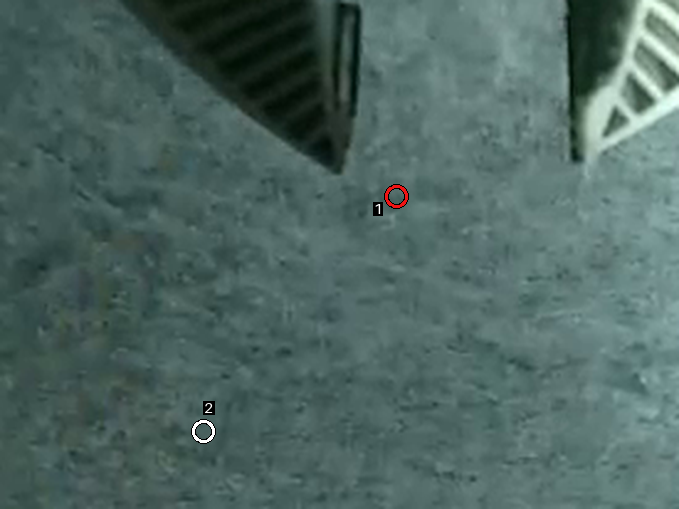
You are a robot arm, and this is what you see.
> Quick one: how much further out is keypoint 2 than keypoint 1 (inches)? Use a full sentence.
The extra depth of keypoint 2 over keypoint 1 is 1.6 inches.
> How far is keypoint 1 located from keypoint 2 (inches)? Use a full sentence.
Between keypoint 1 and keypoint 2, the distance is 3.2 inches.
